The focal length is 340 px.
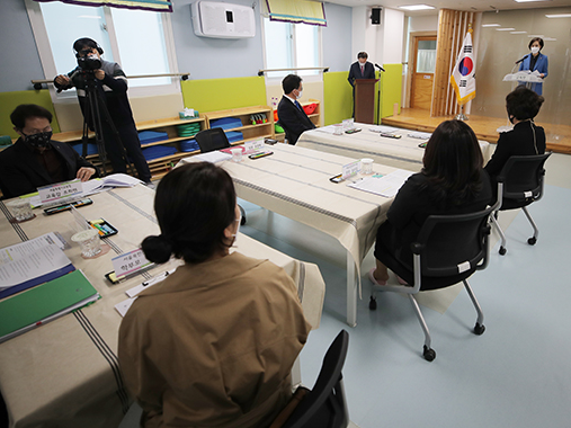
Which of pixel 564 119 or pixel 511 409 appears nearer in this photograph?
pixel 511 409

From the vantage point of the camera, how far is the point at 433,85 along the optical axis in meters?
7.94

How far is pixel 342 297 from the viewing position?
2168mm

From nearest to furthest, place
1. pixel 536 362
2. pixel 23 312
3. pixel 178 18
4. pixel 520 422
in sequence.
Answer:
pixel 23 312, pixel 520 422, pixel 536 362, pixel 178 18

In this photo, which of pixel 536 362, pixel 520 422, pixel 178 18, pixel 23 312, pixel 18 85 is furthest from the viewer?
pixel 178 18

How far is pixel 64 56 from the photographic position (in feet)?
12.6

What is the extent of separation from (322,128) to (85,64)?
2464 millimetres

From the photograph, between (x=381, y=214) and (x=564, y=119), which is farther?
(x=564, y=119)

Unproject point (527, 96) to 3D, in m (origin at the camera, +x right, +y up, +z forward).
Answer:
(1.71, 0.83, 2.32)

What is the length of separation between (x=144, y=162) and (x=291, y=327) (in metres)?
3.73

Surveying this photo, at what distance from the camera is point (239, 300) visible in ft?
2.48

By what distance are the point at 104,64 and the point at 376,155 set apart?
118 inches

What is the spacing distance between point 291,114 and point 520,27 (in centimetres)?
626

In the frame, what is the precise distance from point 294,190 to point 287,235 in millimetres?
920

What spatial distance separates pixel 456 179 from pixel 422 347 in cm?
91

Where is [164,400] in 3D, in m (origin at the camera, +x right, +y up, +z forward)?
(-0.28, -0.43, 0.80)

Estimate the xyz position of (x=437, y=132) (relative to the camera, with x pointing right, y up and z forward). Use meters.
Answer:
(0.70, 0.37, 1.52)

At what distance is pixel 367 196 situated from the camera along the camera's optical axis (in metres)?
1.93

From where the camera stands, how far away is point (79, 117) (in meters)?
3.98

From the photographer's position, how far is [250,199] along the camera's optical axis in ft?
7.73

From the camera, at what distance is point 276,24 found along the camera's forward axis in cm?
584

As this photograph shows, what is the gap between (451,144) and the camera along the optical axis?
1.46 metres

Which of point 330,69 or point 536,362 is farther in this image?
point 330,69
